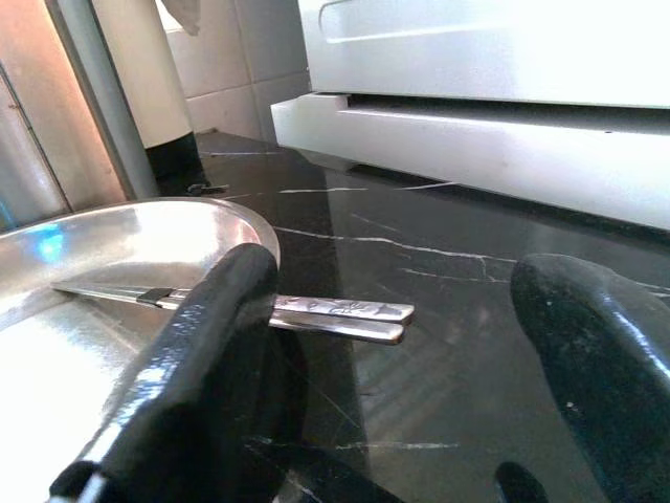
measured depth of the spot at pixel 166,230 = 21.9 cm
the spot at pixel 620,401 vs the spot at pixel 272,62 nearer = the spot at pixel 620,401
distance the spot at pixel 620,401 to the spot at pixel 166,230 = 20.6 cm
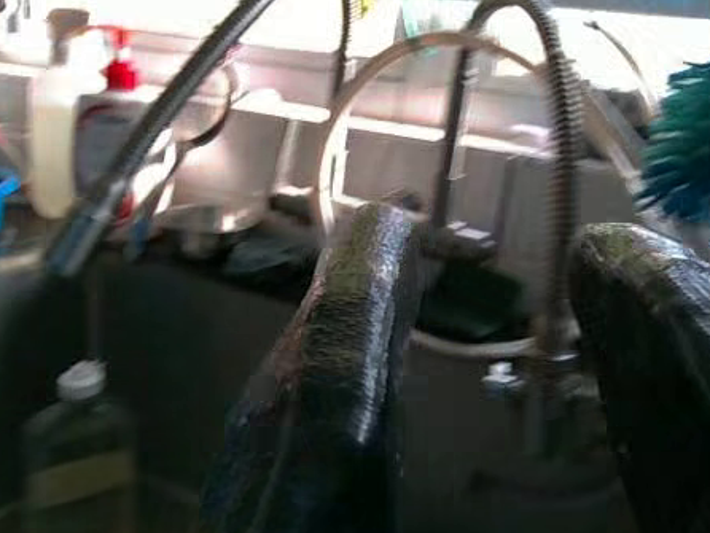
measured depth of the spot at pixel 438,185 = 44.7 cm
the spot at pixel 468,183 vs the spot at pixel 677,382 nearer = the spot at pixel 677,382
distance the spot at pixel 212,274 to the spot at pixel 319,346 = 47.3 cm
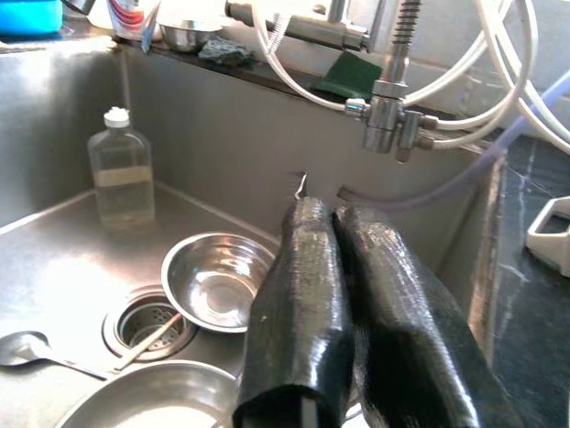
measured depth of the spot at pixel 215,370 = 34.9 cm
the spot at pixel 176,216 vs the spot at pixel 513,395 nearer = the spot at pixel 513,395
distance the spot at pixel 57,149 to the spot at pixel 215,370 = 37.7 cm
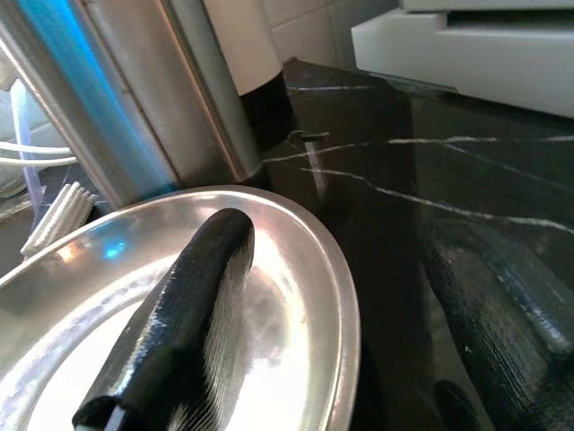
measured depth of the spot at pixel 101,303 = 18.8 cm
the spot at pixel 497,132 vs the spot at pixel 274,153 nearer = the spot at pixel 497,132
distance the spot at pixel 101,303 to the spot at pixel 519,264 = 19.1 cm
